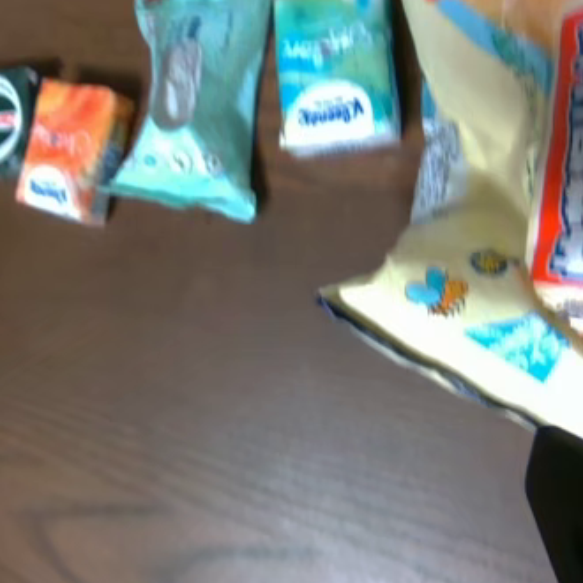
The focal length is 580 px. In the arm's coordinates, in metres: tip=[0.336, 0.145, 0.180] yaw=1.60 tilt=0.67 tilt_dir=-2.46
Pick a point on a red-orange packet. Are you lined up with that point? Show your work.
Red-orange packet: at (78, 135)
Where the gripper would land if lowered vertically: (395, 393)
Offset right in the image: about -0.158 m
Offset up in the image: about 0.136 m
Image right, in the arm's axes = (cos(yaw), sin(yaw)) = (cos(1.60), sin(1.60)) = (-0.029, 1.000)
Image up, in the arm's axes = (-sin(yaw), cos(yaw)) = (-1.000, -0.029)
Move = offset right * image right + offset up * image up = -0.158 * (-0.029, 1.000) + 0.136 * (-1.000, -0.029) = (-0.131, -0.162) m
New position = tip + move = (0.336, 0.145) + (-0.131, -0.162) = (0.205, -0.017) m
Distance to move = sqrt((-0.131)^2 + (-0.162)^2) = 0.208 m
Lined up (within 0.02 m)? 0.208 >= 0.02, so no
